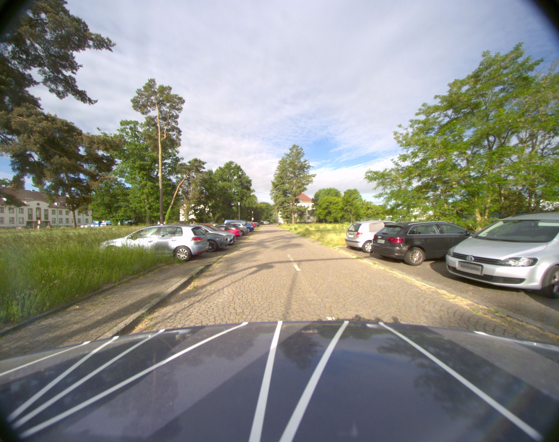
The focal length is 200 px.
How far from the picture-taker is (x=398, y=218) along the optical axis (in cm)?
1245

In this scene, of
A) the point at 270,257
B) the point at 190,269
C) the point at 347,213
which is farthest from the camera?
the point at 347,213

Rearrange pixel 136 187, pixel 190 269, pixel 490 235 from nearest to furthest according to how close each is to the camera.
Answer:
pixel 490 235, pixel 190 269, pixel 136 187

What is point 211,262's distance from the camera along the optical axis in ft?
27.2

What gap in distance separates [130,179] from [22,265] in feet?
173

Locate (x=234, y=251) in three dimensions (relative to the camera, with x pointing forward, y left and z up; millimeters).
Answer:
(11711, 2744, -1679)

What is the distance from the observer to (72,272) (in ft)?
14.1

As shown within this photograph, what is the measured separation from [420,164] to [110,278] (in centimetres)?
1525

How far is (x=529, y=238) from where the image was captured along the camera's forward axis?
16.6ft

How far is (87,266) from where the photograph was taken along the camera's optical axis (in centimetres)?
457

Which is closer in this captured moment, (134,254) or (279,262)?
(134,254)

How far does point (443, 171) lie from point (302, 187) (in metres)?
60.7

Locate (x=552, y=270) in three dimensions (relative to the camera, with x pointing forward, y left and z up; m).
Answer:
(3.60, -4.99, -0.87)

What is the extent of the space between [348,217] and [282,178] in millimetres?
27414

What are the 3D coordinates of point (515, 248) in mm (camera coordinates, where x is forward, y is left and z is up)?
(4190, -5012, -530)

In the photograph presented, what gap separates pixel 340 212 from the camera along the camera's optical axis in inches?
2589

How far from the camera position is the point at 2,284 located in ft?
10.1

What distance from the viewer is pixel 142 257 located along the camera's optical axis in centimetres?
582

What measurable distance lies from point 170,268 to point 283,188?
6461 cm

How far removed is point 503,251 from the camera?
412 centimetres

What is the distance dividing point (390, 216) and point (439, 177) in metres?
3.59

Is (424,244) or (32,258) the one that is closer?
(32,258)
